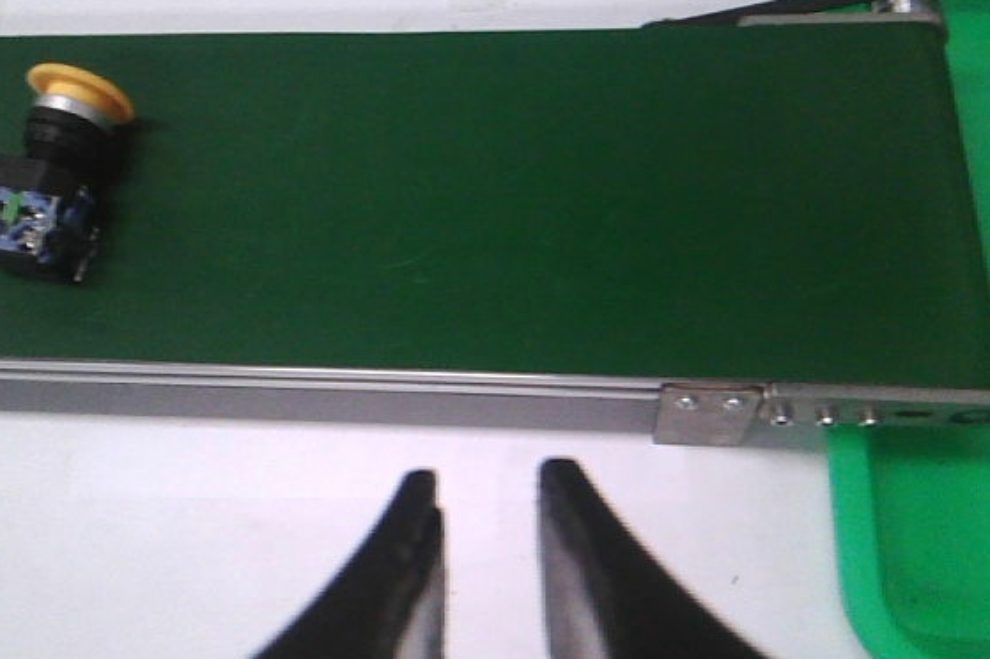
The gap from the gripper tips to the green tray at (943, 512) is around 280 millimetres.
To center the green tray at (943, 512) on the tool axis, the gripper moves 170 millimetres to the right and 124 millimetres down.
